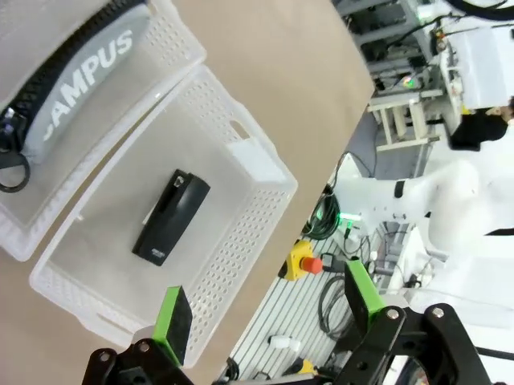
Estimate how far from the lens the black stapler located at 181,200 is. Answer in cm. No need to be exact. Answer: 32 centimeters
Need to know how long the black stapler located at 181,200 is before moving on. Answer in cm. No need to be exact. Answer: 11 centimeters
